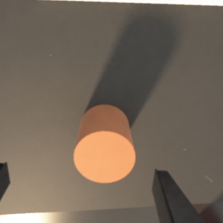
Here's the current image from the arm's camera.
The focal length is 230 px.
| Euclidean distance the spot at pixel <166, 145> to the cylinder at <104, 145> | 2.9 inches |
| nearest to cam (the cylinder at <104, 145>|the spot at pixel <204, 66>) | The cylinder at <104, 145> |
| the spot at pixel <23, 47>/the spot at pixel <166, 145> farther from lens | The spot at pixel <166, 145> |
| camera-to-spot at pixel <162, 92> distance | 7.1 inches |
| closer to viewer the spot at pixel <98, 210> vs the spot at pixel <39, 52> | The spot at pixel <39, 52> |
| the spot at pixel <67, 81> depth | 6.8 inches |
